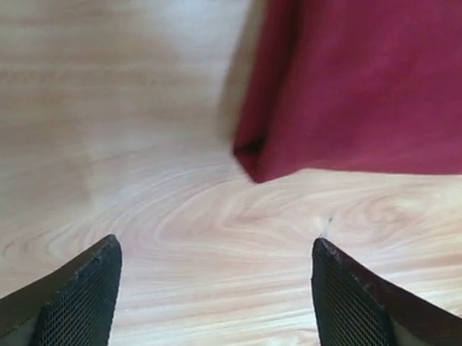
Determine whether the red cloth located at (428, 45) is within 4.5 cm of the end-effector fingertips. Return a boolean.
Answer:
False
